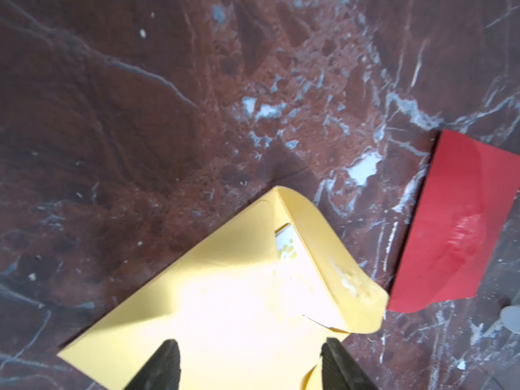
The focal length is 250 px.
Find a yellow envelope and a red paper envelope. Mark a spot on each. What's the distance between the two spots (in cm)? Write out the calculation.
Yellow envelope: at (270, 288), depth ≈ 12.4 cm
Red paper envelope: at (476, 173), depth ≈ 13.5 cm
Difference in the image plane ≈ 12.7 cm
Depth difference = 13.5 - 12.4 = 1.1 cm
Distance = √(difference in the image plane² + depth difference²) = √(12.7² + 1.1²) = 12.7 cm
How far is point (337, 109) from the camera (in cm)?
11.6
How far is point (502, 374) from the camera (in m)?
0.293
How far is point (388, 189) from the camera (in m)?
0.143
